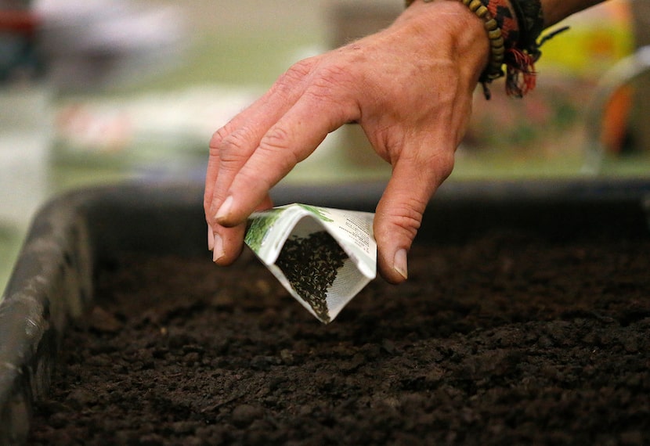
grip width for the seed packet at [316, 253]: 6.6 cm.
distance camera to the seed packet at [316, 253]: 50.4 cm.
